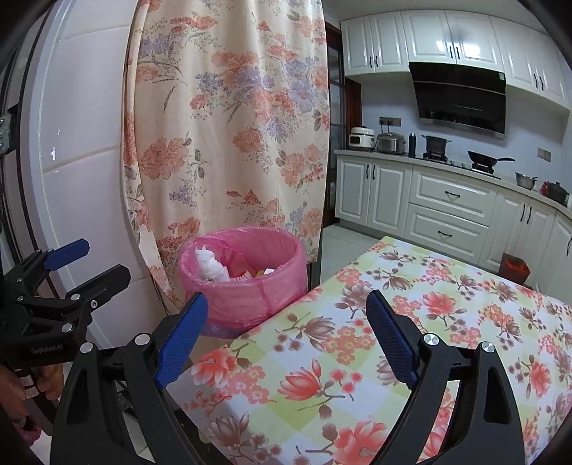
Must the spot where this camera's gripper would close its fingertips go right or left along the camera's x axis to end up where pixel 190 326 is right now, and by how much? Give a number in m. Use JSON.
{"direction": "left", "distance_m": 0.047}

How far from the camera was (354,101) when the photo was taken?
2088 mm

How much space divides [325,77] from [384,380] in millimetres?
885

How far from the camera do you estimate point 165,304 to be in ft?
1.58

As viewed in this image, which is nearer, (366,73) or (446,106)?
(446,106)

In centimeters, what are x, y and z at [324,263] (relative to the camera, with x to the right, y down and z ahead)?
(28.0, 20.7, 166.0)

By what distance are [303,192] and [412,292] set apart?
0.49 metres

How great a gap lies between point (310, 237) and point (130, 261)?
2.031ft

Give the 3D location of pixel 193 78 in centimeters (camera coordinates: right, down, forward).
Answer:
(-22.3, -37.8, 39.2)

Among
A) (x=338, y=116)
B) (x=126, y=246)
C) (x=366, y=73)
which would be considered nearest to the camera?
(x=126, y=246)

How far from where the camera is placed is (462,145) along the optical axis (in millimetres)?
1442

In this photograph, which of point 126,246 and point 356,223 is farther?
point 356,223

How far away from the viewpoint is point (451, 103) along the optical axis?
1.26 m

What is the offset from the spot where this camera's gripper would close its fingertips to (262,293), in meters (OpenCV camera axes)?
(-0.039, 0.050, 0.200)

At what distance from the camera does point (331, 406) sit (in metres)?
0.20

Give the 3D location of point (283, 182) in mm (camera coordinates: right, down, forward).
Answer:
(-11, -167, 670)

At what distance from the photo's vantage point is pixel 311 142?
70.1 cm

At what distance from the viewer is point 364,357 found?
10.50 inches

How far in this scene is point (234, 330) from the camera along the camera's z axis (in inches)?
13.29

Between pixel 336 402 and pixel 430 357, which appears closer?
pixel 430 357

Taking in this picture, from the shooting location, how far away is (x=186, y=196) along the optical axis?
462 mm

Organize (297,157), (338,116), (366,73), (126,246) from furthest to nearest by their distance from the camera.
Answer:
(338,116), (366,73), (297,157), (126,246)

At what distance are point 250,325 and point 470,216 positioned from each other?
170.7 cm

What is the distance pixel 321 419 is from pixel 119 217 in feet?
1.64

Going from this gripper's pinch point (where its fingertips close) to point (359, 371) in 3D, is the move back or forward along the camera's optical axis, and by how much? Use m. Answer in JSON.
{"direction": "forward", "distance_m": 0.116}

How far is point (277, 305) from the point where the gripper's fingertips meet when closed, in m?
0.24

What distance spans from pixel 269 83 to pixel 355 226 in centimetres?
180.1
